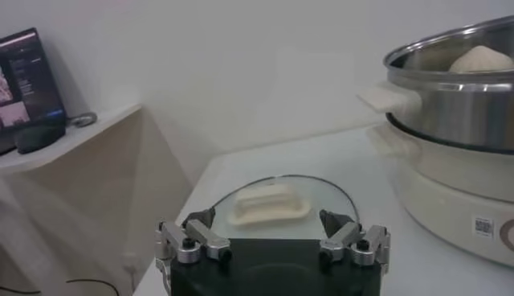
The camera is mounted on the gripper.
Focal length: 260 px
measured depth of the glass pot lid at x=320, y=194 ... 49.4 cm
